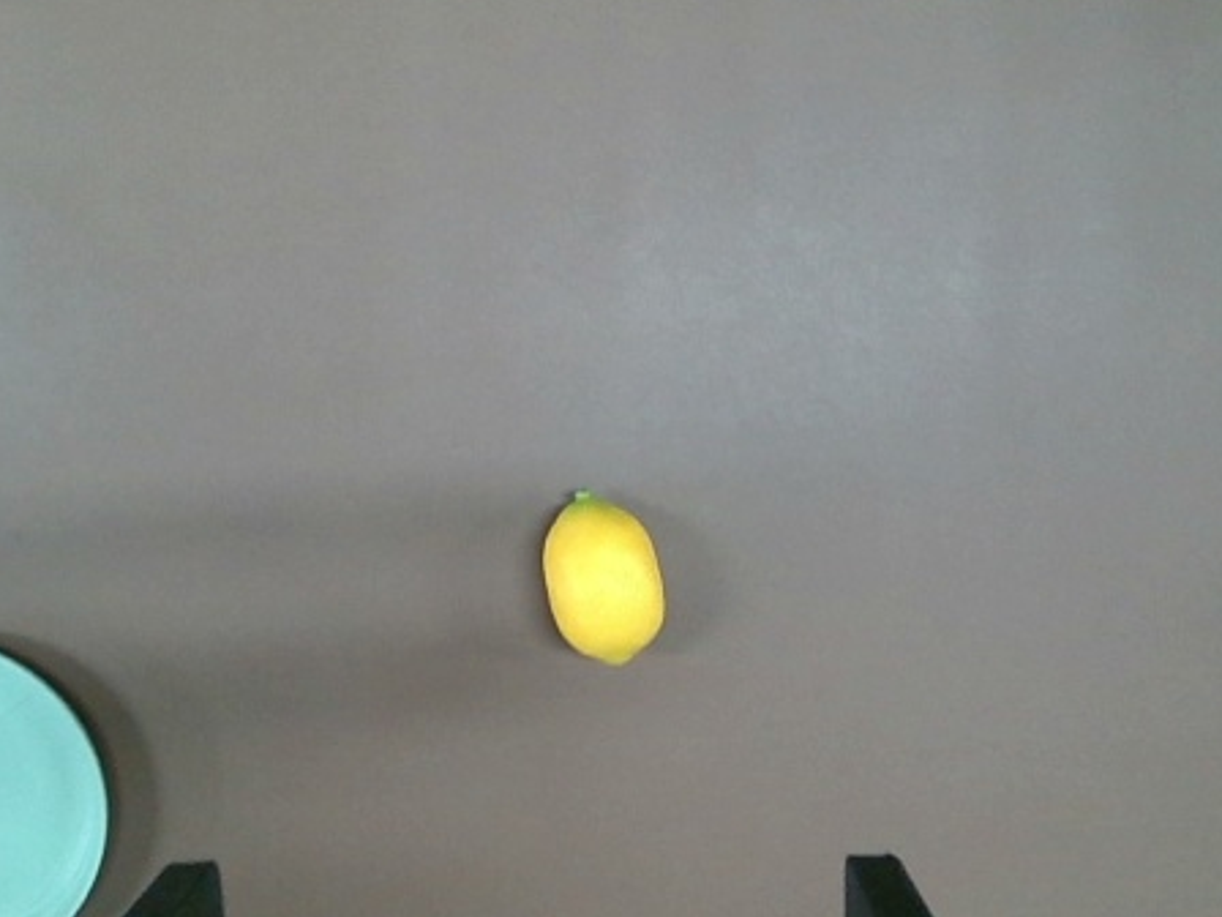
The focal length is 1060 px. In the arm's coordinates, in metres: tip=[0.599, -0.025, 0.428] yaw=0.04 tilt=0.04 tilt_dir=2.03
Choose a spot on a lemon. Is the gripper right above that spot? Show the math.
Lemon: pixel (604, 571)
Spot straight below the gripper: (592, 546)
Offset right in the picture: about 0.006 m
Offset up in the picture: about -0.013 m
Picture right, in the arm's axes = (cos(yaw), sin(yaw)) = (cos(0.04), sin(0.04)) = (0.999, 0.040)
Picture up, in the arm's axes = (-sin(yaw), cos(yaw)) = (-0.040, 0.999)
Move = offset right * picture right + offset up * picture up = 0.006 * (0.999, 0.040) + (-0.013) * (-0.040, 0.999) = (0.007, -0.013) m
Goal = tip + move = (0.599, -0.025) + (0.007, -0.013) = (0.606, -0.038) m
Distance to move = sqrt(0.007^2 + (-0.013)^2) = 0.015 m
Lined up (within 0.02 m)? 0.015 < 0.02, so yes
